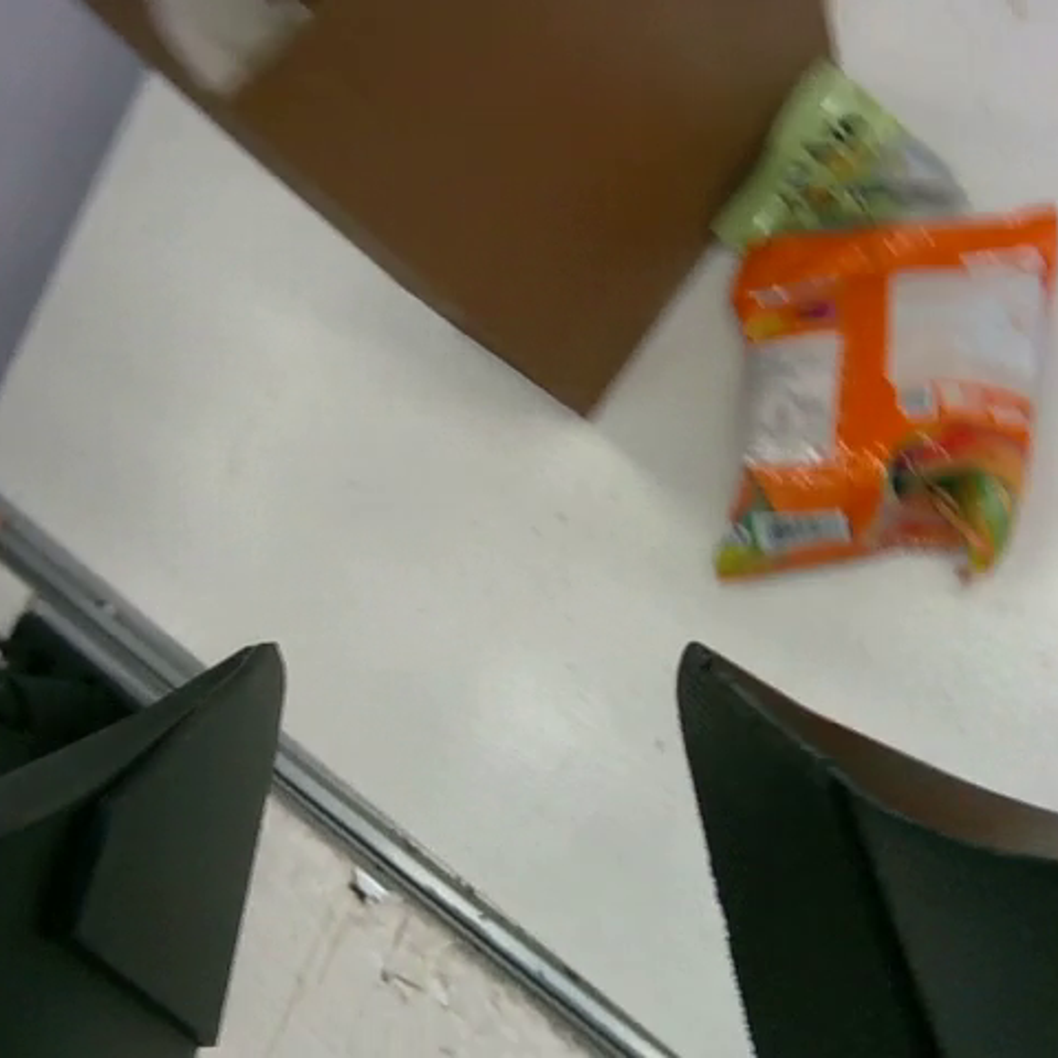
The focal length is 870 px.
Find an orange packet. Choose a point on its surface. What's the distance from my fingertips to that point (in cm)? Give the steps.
Where the fingertips would meet: at (474, 647), depth ≈ 14.9 cm
Orange packet: at (893, 358), depth ≈ 34.7 cm
Forward = object depth - fingertip depth = 34.7 - 14.9 = 19.8 cm
Right of the fingertips ≈ 16.7 cm
Down from the fingertips ≈ -9.2 cm
Distance = √(forward² + right² + down²) = √(19.8² + 16.7² + (-9.2)²) = 27.5 cm
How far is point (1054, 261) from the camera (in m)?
0.352
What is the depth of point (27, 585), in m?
0.621
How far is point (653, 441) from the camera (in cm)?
43.3
